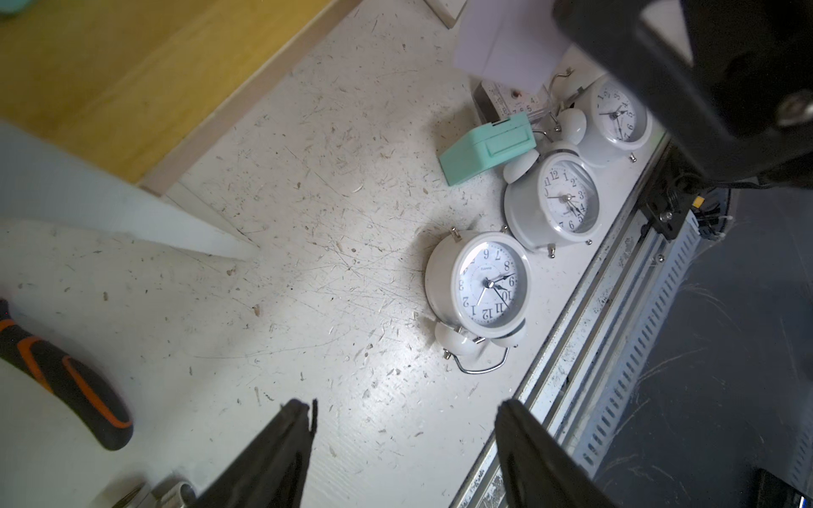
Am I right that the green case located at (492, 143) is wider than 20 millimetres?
yes
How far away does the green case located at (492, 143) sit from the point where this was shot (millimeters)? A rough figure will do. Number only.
220
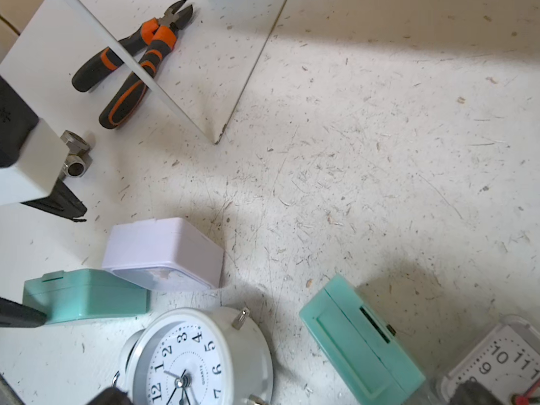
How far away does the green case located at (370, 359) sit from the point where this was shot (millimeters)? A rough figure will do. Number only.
160
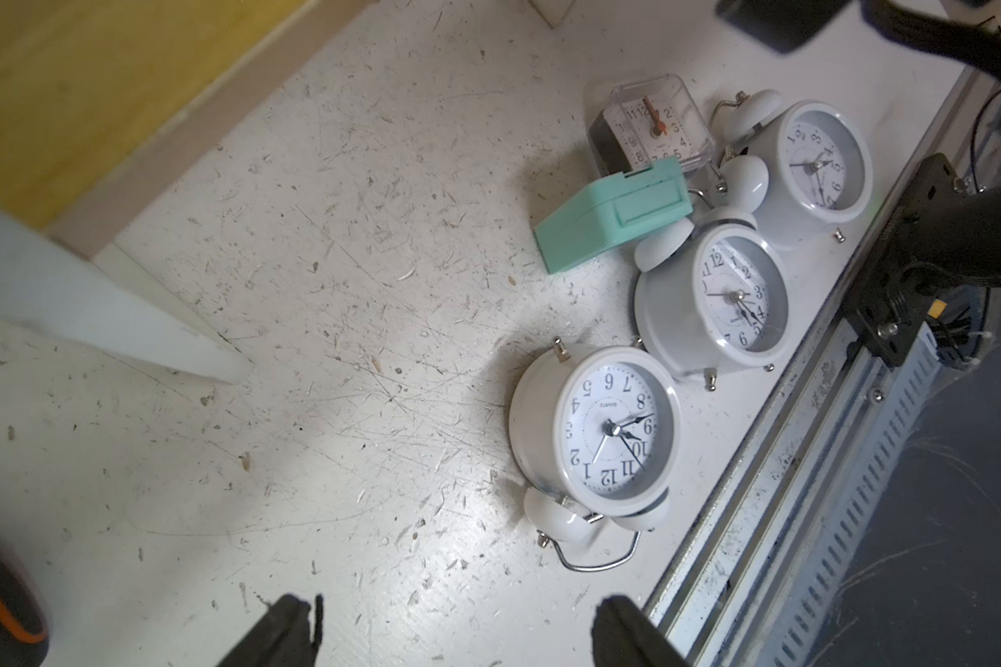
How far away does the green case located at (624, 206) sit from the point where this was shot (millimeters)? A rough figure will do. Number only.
206
